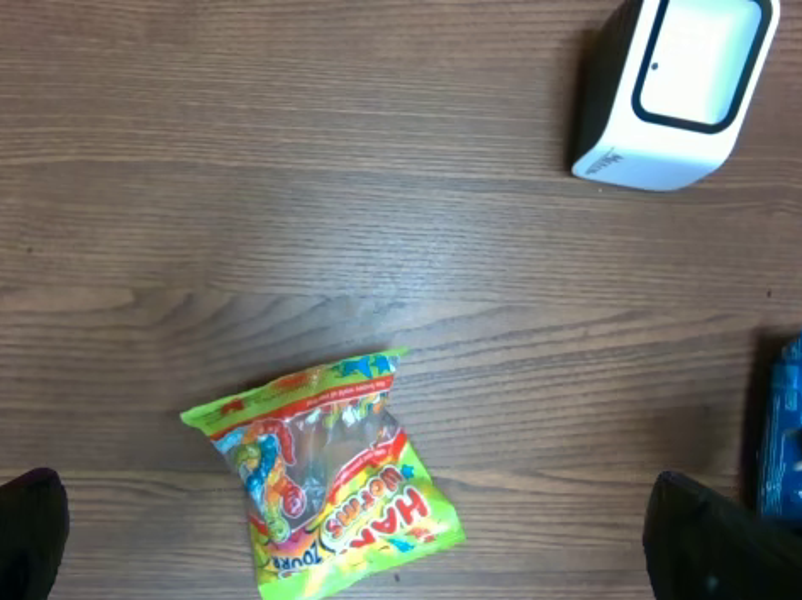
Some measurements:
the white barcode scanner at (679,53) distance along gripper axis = 304 mm
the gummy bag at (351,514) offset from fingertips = 2 mm right / 197 mm down / 182 mm forward
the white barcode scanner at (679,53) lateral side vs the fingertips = right
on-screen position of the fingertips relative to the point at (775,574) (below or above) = above
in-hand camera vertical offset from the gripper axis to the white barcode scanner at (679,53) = 65 mm up
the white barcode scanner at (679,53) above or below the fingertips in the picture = above
